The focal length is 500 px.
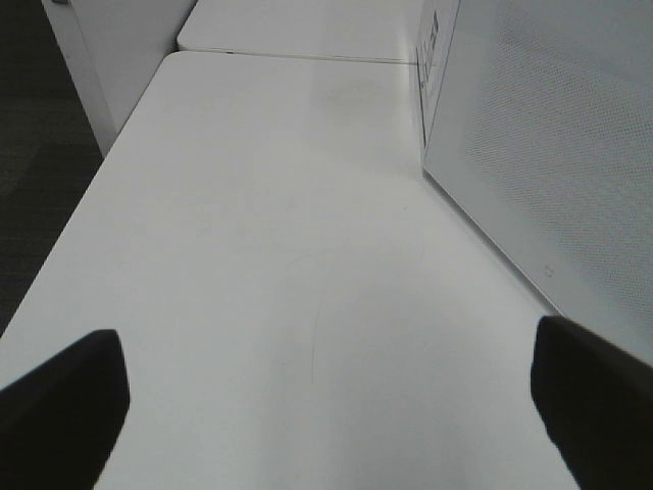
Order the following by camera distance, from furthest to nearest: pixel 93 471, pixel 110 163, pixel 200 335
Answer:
pixel 110 163
pixel 200 335
pixel 93 471

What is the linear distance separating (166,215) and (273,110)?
0.203 meters

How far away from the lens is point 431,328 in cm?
41.3

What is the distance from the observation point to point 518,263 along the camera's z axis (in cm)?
44.4

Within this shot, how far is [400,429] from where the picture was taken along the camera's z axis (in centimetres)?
35.6

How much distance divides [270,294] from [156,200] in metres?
0.167

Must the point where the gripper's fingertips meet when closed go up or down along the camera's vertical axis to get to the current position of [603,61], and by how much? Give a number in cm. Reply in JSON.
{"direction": "up", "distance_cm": 12.9}

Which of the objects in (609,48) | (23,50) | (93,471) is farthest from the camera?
(23,50)

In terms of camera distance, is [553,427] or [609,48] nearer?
[553,427]

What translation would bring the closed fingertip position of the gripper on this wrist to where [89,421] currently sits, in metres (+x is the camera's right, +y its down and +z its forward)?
(-0.047, 0.008, -0.018)

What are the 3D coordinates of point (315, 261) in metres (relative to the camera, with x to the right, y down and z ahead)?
(-0.008, 0.036, 0.458)

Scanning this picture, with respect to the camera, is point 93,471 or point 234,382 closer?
point 93,471

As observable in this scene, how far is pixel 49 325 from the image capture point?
408mm

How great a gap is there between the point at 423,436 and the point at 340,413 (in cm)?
6.0

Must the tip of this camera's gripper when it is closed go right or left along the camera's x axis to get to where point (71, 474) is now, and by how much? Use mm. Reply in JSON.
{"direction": "left", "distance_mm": 48}

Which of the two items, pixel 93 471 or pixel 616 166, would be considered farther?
pixel 616 166

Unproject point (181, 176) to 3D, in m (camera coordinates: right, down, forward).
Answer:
(-0.152, -0.049, 0.534)

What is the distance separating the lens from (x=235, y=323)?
0.412 meters

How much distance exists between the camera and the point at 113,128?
57.5 centimetres

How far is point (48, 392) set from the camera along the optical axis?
0.090m

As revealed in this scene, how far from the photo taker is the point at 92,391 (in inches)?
4.09

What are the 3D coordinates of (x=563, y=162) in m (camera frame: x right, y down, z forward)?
(0.170, -0.043, 0.361)

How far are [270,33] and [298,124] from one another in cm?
22.5

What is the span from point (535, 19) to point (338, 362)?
0.930 ft

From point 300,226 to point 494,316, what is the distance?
0.634 feet

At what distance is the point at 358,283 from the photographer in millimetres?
442

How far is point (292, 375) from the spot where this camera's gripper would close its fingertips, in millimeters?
275
